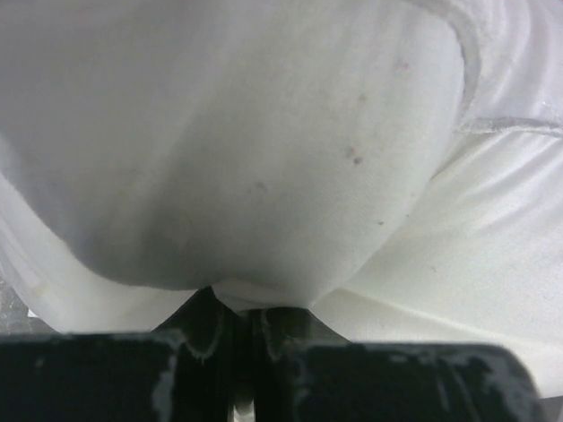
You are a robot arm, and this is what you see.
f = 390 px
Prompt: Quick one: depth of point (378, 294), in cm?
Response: About 13.7 centimeters

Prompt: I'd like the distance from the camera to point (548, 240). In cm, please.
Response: About 14.7 centimeters

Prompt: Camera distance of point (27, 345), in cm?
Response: About 3.2 centimeters

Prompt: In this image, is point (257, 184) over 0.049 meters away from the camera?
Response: Yes

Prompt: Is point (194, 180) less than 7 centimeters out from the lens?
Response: No

